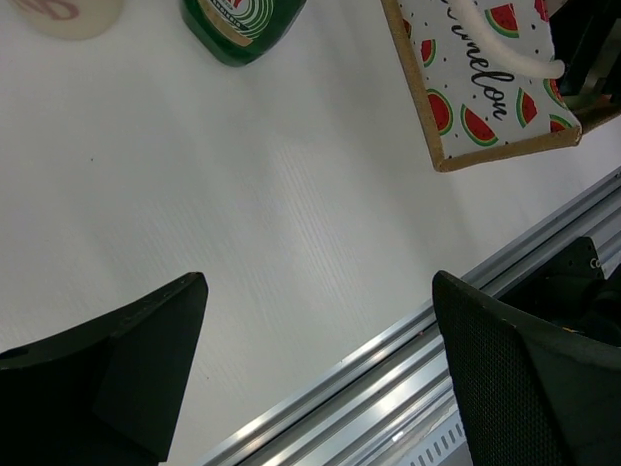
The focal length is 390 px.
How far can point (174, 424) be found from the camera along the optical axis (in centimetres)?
12.2

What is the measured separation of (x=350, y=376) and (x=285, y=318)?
96 millimetres

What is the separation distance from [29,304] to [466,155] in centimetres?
38.2

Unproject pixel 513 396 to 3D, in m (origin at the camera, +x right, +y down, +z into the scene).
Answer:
(0.044, 0.035, 0.083)

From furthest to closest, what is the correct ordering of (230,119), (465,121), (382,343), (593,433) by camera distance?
(382,343)
(465,121)
(230,119)
(593,433)

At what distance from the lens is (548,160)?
472 mm

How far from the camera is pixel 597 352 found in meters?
0.072

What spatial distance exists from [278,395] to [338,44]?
32.9 cm

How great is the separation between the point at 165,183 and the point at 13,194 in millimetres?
103

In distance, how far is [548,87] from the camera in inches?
10.61

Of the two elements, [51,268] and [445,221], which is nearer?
[51,268]

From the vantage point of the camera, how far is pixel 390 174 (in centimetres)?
39.0

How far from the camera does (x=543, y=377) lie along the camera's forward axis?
0.071 m

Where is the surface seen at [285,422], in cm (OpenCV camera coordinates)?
(-2.3, 17.7, 36.4)

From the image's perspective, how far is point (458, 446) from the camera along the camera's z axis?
0.435 meters

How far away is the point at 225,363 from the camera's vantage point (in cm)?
33.6

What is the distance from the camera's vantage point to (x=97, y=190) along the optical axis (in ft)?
0.969

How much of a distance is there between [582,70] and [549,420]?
27.6 centimetres

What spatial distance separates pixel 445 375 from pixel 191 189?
0.329 m

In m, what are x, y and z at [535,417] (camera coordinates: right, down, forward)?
(0.043, 0.035, 0.074)

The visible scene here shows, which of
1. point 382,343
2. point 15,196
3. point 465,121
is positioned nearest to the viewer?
point 15,196

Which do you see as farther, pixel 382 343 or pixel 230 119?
pixel 382 343

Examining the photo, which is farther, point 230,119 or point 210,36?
point 230,119
